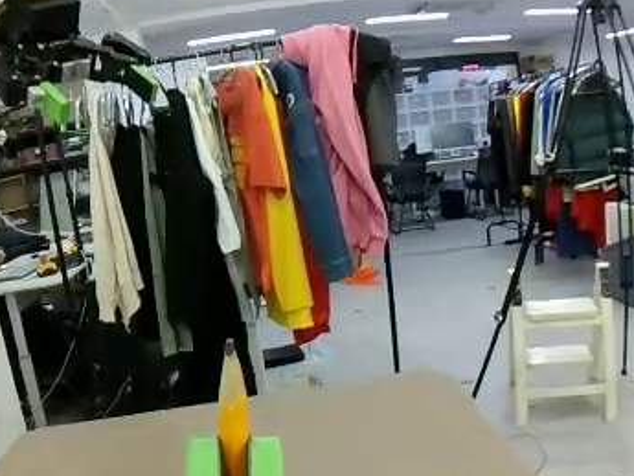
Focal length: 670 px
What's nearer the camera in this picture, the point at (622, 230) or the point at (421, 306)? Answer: the point at (622, 230)
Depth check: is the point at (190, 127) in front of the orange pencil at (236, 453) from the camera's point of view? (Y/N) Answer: N
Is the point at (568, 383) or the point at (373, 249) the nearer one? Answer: the point at (373, 249)
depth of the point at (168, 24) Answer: 5.74 metres
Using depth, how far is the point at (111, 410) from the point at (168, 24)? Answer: 3.94 metres
